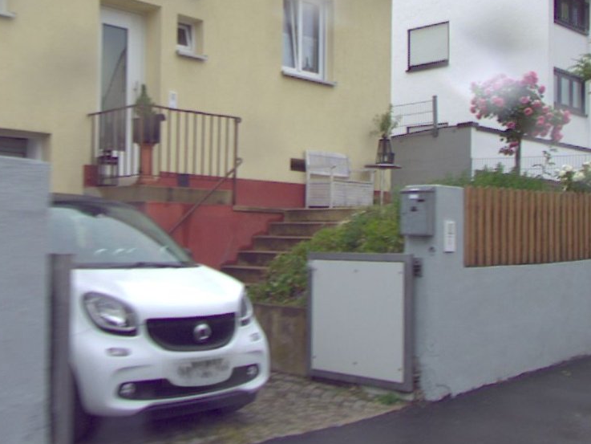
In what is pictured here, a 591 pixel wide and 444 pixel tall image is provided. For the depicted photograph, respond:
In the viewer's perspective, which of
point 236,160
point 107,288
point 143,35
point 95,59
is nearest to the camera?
point 107,288

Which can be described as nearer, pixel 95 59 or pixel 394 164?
pixel 95 59

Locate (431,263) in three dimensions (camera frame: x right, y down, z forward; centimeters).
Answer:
(105, 32, 654)

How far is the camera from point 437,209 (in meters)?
6.50

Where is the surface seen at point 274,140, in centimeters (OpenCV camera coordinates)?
(-32, -117, 1199)

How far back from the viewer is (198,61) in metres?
10.8

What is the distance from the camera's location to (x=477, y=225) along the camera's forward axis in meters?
7.10

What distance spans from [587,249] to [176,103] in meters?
5.21

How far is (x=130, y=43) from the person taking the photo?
34.1ft

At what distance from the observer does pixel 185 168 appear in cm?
1050

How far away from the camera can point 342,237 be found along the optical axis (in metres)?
8.15

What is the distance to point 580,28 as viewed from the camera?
2172 cm

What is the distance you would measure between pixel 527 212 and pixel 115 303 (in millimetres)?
4230

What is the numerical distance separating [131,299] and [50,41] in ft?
17.6

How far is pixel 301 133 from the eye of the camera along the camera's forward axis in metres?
12.4

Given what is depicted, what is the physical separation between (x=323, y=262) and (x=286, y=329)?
29.9 inches

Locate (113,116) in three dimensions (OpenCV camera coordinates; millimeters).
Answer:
(-2113, -1183, 9042)

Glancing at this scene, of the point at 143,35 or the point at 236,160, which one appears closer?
the point at 143,35

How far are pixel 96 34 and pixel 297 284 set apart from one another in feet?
14.5

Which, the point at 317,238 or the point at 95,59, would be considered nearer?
the point at 317,238

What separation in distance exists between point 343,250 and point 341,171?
618 cm

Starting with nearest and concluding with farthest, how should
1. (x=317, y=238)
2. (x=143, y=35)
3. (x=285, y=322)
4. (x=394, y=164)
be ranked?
(x=285, y=322), (x=317, y=238), (x=143, y=35), (x=394, y=164)

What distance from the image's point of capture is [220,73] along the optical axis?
36.5 feet
